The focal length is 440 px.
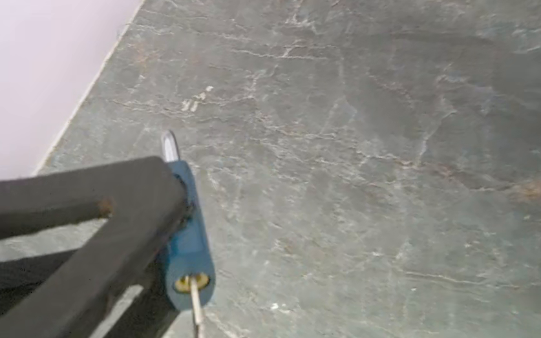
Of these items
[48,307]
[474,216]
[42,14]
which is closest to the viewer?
[48,307]

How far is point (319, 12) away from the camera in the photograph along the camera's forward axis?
0.377 meters

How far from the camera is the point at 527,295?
268mm

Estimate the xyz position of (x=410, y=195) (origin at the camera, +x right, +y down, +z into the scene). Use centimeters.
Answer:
(8.9, 1.4, 30.6)

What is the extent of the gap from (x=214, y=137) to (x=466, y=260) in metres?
0.209

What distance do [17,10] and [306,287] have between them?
0.398 meters

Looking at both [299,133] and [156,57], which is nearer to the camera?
[299,133]

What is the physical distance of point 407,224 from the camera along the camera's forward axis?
302mm

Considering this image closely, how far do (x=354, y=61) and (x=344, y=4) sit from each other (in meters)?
0.053

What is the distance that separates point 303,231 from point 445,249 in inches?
3.56

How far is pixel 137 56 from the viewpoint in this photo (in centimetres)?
46.6

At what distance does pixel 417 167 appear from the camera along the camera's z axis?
310 millimetres

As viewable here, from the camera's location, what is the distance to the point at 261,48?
0.394 metres

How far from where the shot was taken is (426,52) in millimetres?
328

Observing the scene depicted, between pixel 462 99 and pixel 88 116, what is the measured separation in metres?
0.374

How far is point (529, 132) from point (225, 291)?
0.737ft

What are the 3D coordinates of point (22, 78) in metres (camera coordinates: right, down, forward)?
(-0.288, -0.098, 0.461)

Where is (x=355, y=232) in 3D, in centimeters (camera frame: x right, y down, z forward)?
(5.5, 3.8, 31.5)

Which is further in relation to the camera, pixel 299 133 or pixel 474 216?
pixel 299 133

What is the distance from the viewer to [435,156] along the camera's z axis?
0.306 meters

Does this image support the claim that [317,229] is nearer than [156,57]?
Yes

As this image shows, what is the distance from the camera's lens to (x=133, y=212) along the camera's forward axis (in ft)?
0.296

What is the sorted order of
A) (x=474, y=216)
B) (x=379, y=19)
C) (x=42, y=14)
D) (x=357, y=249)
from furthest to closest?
(x=42, y=14)
(x=379, y=19)
(x=357, y=249)
(x=474, y=216)
